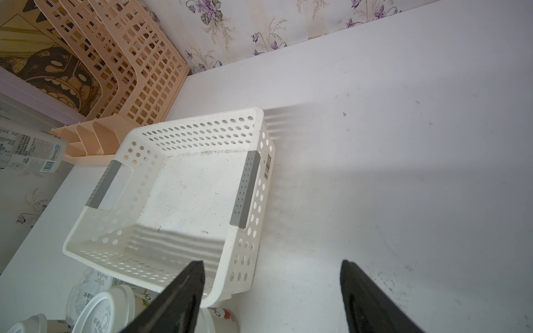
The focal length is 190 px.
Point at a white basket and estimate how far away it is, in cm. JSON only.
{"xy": [187, 161], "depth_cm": 38.3}
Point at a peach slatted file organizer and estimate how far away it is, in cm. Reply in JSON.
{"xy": [78, 43], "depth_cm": 47.1}
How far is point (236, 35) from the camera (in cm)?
49.8
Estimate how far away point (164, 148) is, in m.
0.393
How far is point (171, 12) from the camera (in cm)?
48.0
